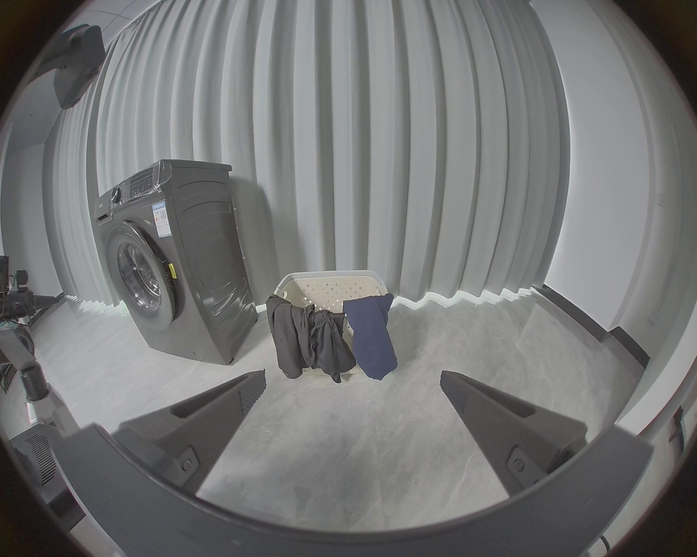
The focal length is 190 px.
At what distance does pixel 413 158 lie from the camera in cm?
86.0

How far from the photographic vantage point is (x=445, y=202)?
97.7 centimetres

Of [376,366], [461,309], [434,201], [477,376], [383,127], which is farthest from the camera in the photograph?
[461,309]

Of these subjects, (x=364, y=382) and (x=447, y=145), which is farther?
(x=447, y=145)

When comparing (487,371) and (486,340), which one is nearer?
(487,371)

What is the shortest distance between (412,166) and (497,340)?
3.358 feet

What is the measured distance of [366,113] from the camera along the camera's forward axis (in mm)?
747

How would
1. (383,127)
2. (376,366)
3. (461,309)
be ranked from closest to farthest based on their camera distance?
1. (376,366)
2. (383,127)
3. (461,309)

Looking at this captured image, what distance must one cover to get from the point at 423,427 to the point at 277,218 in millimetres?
1098

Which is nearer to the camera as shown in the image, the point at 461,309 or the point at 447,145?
the point at 447,145

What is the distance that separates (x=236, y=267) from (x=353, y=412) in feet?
2.623

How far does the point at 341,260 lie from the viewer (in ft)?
3.545

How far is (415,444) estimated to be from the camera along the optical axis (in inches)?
17.63

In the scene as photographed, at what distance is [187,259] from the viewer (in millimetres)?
512

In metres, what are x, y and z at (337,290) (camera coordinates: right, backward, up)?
(-0.046, -0.809, -0.052)

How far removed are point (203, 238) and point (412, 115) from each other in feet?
3.696

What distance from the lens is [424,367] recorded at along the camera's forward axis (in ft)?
2.385

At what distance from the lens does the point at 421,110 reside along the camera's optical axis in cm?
72.4

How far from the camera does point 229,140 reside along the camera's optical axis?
2.379 ft

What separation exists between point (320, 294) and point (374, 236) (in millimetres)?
459

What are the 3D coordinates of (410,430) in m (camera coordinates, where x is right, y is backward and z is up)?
(0.201, -0.493, -0.493)

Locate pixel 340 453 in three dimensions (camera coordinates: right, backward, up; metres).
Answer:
(-0.024, -0.440, -0.524)

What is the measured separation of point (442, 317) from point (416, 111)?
114.3 centimetres
